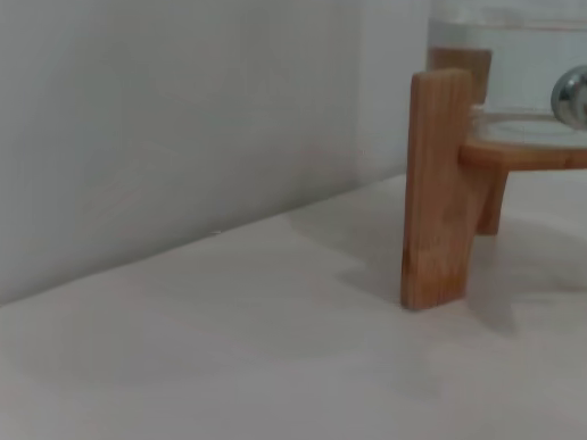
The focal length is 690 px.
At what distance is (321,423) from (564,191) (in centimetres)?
40.6

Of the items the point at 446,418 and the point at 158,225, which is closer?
the point at 446,418

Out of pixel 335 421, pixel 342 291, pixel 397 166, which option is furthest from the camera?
pixel 397 166

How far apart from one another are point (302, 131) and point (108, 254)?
19.6 centimetres

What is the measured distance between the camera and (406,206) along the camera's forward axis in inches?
15.95

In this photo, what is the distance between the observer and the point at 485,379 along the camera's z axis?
35.7 centimetres

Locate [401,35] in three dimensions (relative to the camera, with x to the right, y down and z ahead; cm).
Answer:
(9.9, -17.0, 64.3)

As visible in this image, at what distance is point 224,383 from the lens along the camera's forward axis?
1.157ft

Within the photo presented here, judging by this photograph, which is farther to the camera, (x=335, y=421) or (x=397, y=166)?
(x=397, y=166)

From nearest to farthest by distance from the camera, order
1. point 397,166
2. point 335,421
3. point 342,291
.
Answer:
point 335,421 → point 342,291 → point 397,166

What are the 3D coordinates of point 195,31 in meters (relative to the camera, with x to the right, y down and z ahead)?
(-0.070, -0.134, 0.491)

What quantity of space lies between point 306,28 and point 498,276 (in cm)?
24.8

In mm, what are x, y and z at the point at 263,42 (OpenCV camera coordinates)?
(-23, -137, 535)

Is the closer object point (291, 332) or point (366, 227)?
point (291, 332)

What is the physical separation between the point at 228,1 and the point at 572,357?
329 millimetres

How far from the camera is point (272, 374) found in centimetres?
36.0

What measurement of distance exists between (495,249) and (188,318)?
0.771 ft

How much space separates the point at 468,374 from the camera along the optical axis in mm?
360

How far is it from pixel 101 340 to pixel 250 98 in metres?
0.234

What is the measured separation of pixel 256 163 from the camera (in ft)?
1.856

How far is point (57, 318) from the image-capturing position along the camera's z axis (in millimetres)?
417

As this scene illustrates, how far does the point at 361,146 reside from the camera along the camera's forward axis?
648mm

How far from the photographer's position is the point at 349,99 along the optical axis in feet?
2.031
